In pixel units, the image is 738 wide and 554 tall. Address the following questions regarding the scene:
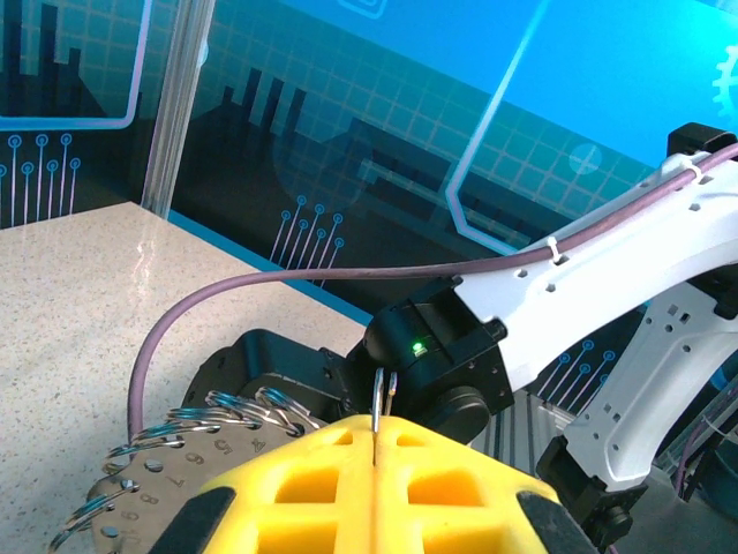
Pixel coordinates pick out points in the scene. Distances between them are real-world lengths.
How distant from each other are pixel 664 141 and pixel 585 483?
47.2 centimetres

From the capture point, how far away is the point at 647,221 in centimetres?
25.0

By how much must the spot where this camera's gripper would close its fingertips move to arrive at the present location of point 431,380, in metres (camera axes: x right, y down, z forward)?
(0.030, 0.017, 0.130)

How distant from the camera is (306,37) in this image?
70.1cm

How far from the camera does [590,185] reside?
25.68 inches

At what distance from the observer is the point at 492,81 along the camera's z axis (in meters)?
0.645

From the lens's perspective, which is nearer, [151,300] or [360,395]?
[360,395]

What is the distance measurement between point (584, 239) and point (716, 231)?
7.3 centimetres

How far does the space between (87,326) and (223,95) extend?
1.492 ft

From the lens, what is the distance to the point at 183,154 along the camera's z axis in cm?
83.2

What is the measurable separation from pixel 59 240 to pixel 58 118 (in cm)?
17.0

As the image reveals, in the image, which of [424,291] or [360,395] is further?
[424,291]

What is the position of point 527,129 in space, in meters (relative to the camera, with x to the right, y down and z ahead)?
(0.232, -0.214, 0.653)

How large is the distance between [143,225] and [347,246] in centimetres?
35.2

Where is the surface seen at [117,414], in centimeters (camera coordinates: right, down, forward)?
(-24.8, 13.6, 43.8)

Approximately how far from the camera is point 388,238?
767 millimetres

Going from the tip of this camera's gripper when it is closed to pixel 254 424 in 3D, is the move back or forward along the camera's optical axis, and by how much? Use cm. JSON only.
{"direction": "forward", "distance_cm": 8.9}

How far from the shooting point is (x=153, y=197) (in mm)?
846

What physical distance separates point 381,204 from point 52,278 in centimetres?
47.9

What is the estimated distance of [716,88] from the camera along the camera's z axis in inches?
22.56

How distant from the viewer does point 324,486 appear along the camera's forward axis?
7.2 centimetres

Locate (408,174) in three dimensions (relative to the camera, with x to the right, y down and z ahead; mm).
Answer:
(64, -163, 724)

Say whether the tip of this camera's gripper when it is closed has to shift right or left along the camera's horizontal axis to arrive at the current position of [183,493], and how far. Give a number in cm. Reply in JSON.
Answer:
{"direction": "left", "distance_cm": 7.7}

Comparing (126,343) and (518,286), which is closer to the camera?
(518,286)

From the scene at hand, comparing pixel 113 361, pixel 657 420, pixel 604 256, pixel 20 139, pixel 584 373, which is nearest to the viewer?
pixel 604 256

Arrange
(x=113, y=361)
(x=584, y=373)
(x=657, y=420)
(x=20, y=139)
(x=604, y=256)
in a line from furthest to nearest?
(x=584, y=373)
(x=20, y=139)
(x=113, y=361)
(x=657, y=420)
(x=604, y=256)

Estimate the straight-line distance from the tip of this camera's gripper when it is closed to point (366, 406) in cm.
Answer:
15.5
